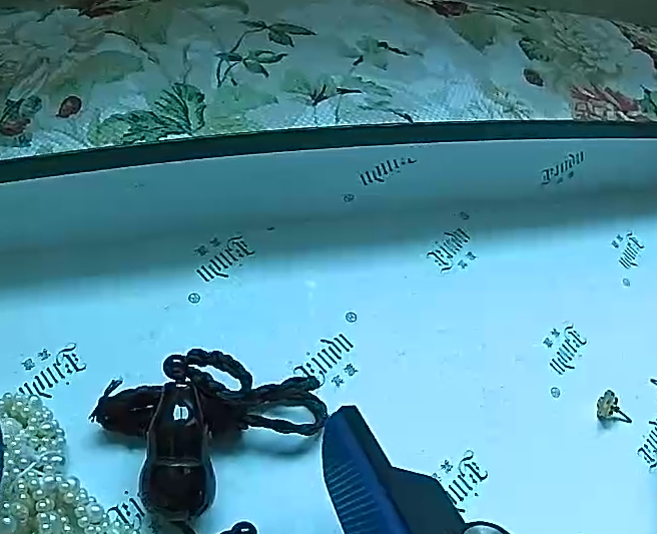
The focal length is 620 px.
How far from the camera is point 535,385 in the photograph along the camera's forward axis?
6.76 inches

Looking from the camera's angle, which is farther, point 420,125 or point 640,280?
point 640,280

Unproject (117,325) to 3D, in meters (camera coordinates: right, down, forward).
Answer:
(-0.056, 0.016, 0.157)

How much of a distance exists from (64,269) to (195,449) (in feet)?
0.23

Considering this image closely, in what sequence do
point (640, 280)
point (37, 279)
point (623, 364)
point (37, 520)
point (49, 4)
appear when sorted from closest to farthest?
point (37, 520), point (37, 279), point (623, 364), point (640, 280), point (49, 4)

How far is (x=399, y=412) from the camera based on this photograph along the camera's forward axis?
6.25 inches

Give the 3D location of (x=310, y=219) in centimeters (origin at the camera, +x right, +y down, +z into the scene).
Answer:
(-0.5, -1.4, 18.7)

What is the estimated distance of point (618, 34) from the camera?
1.227 ft

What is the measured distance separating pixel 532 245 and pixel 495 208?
0.02m

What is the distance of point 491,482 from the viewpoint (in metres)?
0.15

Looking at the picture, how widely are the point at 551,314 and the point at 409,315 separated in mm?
50

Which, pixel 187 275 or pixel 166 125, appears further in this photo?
pixel 166 125

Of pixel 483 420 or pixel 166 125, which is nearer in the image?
pixel 483 420

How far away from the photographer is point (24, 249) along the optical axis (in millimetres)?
160

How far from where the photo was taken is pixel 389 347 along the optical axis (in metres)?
0.17

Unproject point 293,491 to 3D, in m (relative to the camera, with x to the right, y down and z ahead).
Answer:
(-0.006, 0.053, 0.141)

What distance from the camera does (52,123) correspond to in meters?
0.21

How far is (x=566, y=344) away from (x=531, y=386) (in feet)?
0.07

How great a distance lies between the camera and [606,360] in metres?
0.18

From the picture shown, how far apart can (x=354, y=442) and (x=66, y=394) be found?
3.12 inches

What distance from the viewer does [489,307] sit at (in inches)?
7.29

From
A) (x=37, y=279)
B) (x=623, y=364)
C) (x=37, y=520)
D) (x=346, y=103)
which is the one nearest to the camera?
(x=37, y=520)

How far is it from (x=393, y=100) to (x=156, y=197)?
0.386 feet
